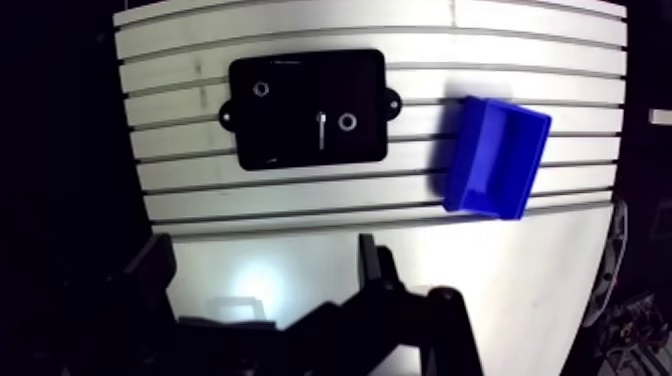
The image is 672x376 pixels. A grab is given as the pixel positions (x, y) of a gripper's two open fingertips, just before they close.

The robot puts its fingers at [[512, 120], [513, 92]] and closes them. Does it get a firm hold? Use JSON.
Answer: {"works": true}

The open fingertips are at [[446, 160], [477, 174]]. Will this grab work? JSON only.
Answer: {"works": true}

